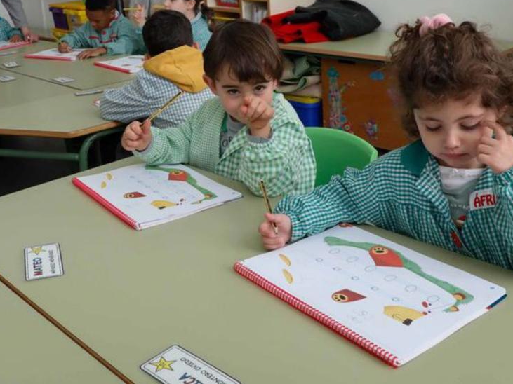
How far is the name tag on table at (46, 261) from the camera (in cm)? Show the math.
Edges: (24, 264), (62, 258)
True span ≈ 7.2 cm
Span in pixels = √((62 - 24)² + (264 - 258)²) = 38 px
Focal length ≈ 670 px
Depth = focal length × true span / span in pixels = 670 × 7.2 / 38 = 126.9 cm
